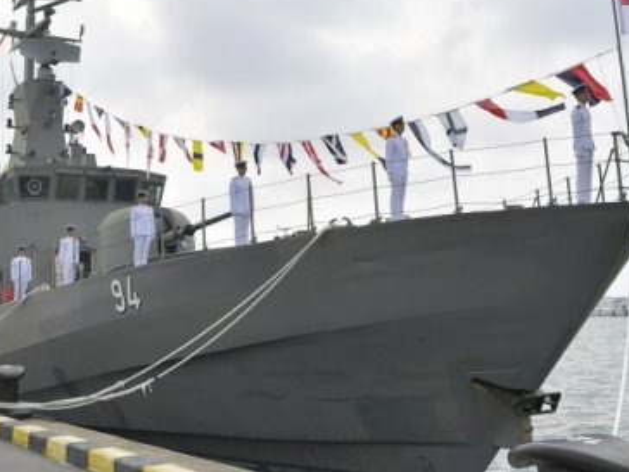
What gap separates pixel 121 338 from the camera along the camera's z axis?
422 inches

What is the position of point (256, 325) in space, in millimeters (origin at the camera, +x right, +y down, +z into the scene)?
(-649, 992, 9327)

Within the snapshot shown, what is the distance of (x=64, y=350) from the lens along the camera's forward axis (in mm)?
11599

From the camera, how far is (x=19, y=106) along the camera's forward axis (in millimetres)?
17116

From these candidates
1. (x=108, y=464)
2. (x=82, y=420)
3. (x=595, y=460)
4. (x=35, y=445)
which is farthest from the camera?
(x=82, y=420)

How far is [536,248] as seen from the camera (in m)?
8.32

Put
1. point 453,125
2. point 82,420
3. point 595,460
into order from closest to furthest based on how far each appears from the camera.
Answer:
point 595,460 < point 453,125 < point 82,420

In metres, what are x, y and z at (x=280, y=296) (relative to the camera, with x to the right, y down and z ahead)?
(-0.37, 0.65, 9.13)

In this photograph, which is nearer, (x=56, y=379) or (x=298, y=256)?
(x=298, y=256)

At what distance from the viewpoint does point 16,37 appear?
702 inches

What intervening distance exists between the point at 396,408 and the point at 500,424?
3.39ft

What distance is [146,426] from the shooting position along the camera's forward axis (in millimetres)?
10841

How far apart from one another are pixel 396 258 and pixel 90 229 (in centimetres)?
821

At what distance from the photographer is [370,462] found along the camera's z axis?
9207mm

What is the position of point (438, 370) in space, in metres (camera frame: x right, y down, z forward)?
(1.24, 1.36, 8.74)

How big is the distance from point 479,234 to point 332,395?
92.4 inches

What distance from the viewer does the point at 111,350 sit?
430 inches

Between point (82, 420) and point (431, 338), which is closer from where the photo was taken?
point (431, 338)

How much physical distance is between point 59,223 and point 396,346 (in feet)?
27.9

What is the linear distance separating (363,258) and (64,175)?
8.37 m

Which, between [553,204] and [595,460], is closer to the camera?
[595,460]

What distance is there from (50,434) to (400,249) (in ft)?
12.6

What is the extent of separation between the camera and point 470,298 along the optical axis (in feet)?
27.9
